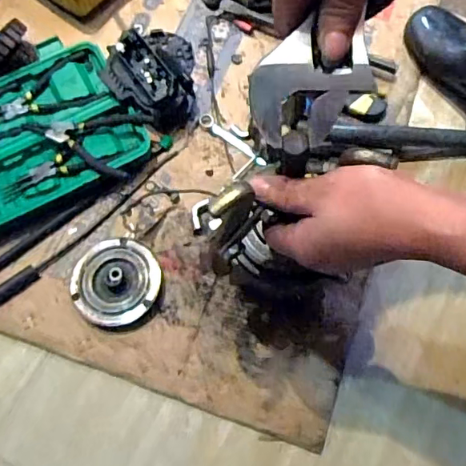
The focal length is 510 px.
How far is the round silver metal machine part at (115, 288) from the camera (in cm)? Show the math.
Edges: (69, 284), (162, 284)
True span ~ 10.9 cm
Span in pixels = 162 - 69 = 93 px
Depth = focal length * true span / span in pixels = 510 * 10.9 / 93 = 59.8 cm
